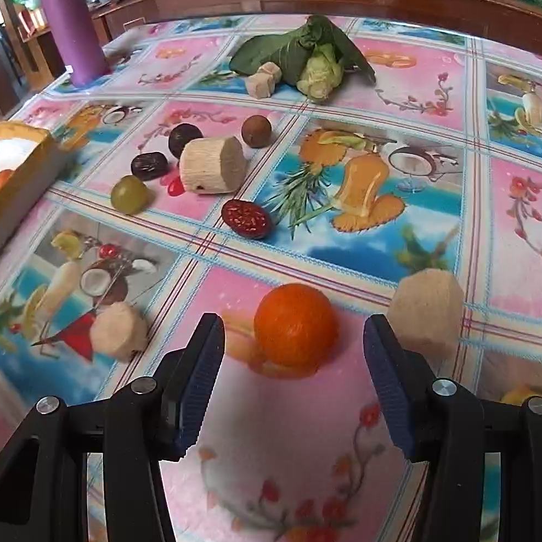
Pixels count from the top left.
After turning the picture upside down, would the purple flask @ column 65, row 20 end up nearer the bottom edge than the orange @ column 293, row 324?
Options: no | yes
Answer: yes
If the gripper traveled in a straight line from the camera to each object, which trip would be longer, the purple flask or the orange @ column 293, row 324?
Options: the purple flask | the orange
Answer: the purple flask
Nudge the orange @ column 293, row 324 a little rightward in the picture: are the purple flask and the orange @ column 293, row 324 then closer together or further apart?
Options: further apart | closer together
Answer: further apart
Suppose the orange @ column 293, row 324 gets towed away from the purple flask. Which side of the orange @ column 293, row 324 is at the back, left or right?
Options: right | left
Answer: left
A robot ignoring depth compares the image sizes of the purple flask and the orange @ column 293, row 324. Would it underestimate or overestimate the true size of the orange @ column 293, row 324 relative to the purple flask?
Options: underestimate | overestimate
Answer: overestimate
